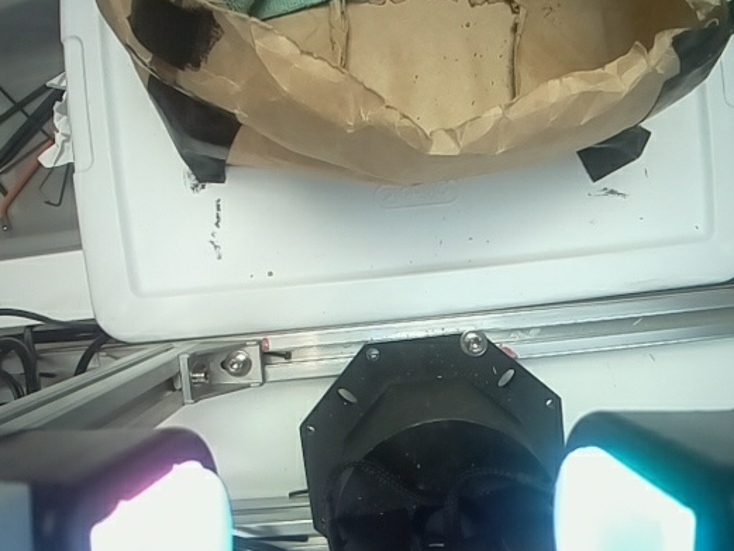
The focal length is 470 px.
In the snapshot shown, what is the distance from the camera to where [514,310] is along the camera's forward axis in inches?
10.65

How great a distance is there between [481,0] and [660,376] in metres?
0.251

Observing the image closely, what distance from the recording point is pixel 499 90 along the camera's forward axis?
27.6cm

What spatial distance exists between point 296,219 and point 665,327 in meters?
0.228

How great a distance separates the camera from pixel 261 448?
27.3 cm

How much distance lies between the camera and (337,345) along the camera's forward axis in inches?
10.69

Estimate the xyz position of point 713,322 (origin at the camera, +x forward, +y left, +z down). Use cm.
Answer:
(26.4, -20.7, 2.7)

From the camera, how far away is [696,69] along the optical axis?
151mm

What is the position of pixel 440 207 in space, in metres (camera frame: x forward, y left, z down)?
(0.275, -0.043, -0.040)

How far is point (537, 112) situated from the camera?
0.479 feet

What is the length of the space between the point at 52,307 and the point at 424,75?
0.964ft

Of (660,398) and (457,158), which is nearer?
(457,158)

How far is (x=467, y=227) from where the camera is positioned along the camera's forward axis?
0.896 feet

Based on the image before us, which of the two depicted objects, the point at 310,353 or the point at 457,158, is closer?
the point at 457,158

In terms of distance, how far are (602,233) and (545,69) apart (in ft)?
0.337

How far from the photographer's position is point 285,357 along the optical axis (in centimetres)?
27.4

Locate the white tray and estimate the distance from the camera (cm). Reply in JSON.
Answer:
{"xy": [440, 245], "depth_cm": 27.3}

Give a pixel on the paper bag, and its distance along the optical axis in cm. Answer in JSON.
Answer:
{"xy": [369, 112], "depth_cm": 15.1}

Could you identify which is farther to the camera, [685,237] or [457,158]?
[685,237]

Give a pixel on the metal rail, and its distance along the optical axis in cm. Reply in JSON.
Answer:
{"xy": [538, 327], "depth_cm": 26.8}
